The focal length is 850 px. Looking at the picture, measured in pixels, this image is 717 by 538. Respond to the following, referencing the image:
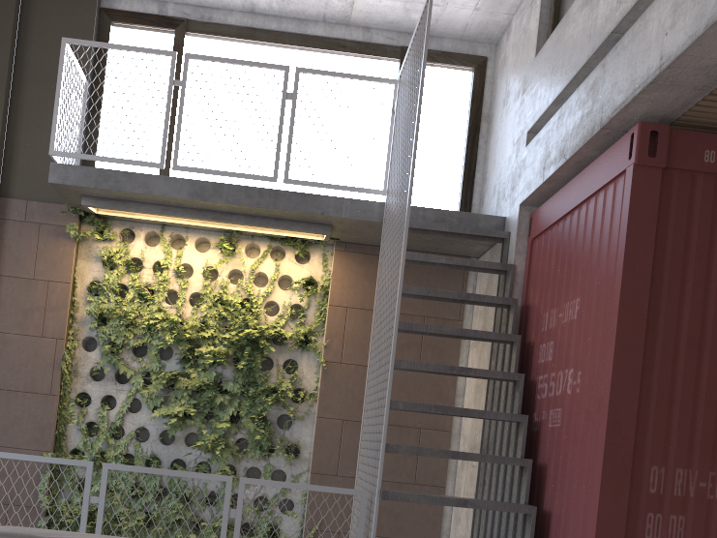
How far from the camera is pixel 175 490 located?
7.36 metres

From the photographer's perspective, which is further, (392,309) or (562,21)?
(562,21)

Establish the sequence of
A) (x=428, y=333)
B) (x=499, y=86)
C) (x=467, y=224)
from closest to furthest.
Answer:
1. (x=428, y=333)
2. (x=467, y=224)
3. (x=499, y=86)

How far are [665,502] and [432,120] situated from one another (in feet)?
15.3

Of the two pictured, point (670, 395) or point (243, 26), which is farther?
point (243, 26)

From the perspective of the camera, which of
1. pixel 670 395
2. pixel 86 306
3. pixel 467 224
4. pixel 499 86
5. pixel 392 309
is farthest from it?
pixel 499 86

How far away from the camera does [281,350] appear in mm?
7710

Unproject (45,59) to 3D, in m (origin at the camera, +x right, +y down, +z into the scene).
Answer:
(-2.79, -1.84, 7.88)

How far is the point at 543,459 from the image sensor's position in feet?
18.3

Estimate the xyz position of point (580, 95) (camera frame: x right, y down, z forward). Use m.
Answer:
(1.38, -1.05, 5.69)

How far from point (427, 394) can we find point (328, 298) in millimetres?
1240

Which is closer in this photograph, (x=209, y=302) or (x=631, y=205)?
(x=631, y=205)

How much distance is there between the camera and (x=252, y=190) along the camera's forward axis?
694cm

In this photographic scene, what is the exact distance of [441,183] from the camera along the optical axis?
8.19 metres

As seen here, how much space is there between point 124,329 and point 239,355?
3.46ft

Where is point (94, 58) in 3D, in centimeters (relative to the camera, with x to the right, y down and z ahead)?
(-240, -188, 804)

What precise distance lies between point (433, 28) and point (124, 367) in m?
4.16

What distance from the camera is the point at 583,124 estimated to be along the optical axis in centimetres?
552

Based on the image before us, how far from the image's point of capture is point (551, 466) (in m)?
5.39

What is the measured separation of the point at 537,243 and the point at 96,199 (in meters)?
3.54

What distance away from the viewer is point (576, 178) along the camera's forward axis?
5.81 metres

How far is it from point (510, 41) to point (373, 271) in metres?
2.29

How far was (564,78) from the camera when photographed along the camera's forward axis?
6.09 metres
